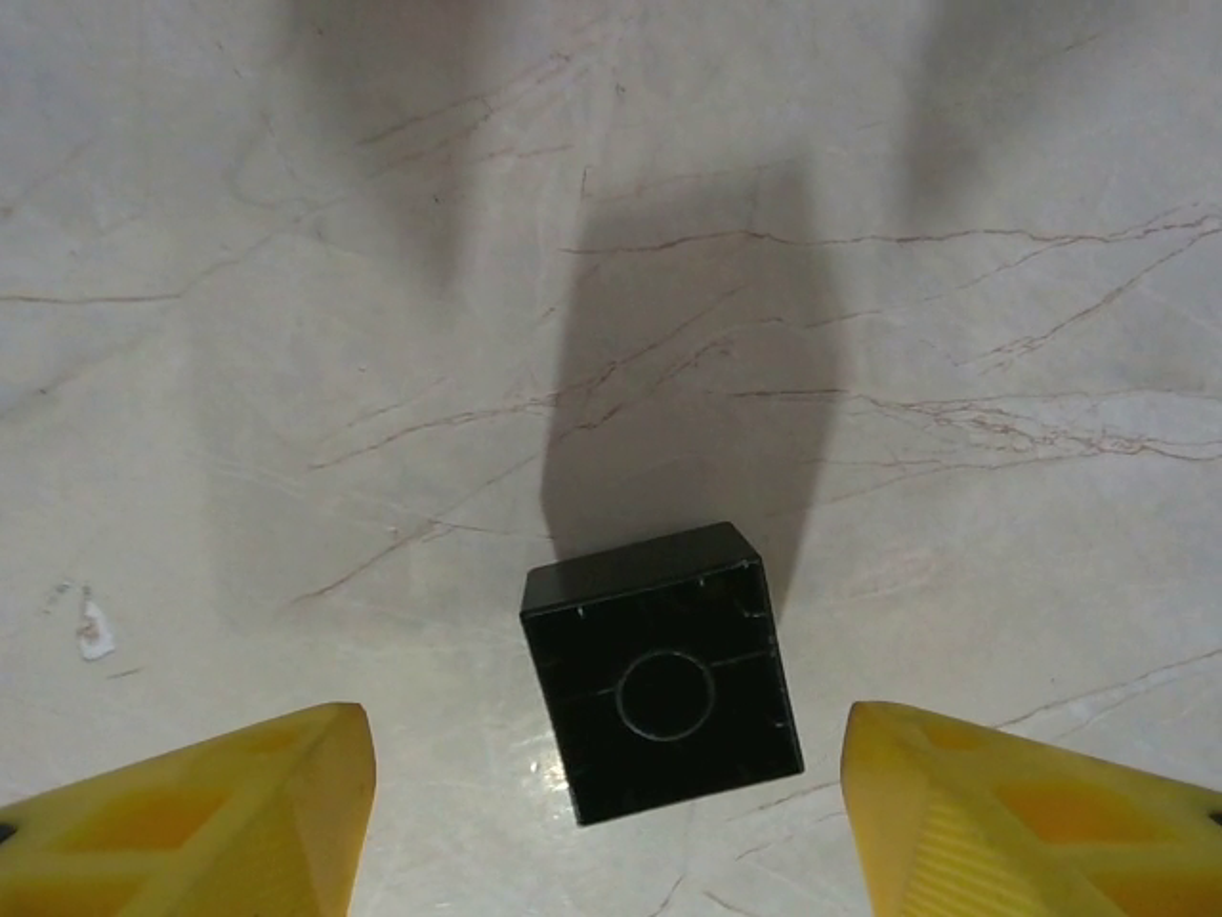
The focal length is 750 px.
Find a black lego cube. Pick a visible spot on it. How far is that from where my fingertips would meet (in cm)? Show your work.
Where the fingertips would meet: pixel (606, 744), depth ≈ 9.3 cm
Black lego cube: pixel (652, 635), depth ≈ 9.7 cm
Forward = object depth − fingertip depth = 9.7 − 9.3 = 0.4 cm
Right of the fingertips ≈ 0.6 cm
Down from the fingertips ≈ -1.3 cm
Distance = √(forward² + right² + down²) = √(0.4² + 0.6² + (-1.3)²) = 1.5 cm
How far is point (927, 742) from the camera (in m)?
0.077
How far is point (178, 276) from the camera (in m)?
0.109
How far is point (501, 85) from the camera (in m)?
0.107
